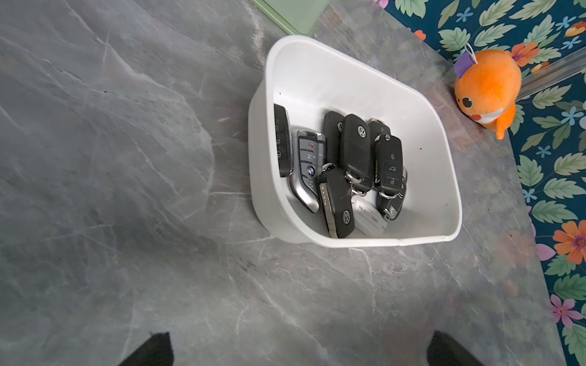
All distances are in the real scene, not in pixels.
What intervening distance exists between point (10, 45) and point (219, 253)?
0.583 feet

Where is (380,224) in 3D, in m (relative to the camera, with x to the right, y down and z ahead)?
(0.097, 0.044, 0.290)

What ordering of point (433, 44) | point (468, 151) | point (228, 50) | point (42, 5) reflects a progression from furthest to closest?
point (433, 44) > point (468, 151) > point (228, 50) > point (42, 5)

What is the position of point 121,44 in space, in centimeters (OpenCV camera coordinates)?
(-12.8, -9.7, 21.3)

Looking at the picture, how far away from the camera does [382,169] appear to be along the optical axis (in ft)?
0.958

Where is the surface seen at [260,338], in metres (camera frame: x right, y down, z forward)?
(-0.024, 0.112, 0.203)

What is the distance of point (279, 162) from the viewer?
228mm

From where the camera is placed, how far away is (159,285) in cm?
18.0

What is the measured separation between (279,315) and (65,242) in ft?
0.492

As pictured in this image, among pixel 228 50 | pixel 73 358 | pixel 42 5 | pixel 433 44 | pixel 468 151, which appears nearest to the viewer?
pixel 73 358

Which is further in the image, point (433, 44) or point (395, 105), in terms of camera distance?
point (433, 44)

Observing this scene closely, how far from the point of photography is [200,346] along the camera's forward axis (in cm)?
18.2

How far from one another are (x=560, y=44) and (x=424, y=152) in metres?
0.527

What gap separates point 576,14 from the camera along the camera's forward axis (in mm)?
500

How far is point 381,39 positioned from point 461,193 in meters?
0.275

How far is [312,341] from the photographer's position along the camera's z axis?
8.83 inches

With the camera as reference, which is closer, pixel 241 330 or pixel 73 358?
pixel 73 358

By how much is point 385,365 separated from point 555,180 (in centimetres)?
62.8

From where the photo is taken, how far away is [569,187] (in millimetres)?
560

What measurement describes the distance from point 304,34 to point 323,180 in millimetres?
174

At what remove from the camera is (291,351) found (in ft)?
0.696

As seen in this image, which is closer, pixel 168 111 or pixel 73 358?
pixel 73 358

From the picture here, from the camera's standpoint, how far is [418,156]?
0.340 m
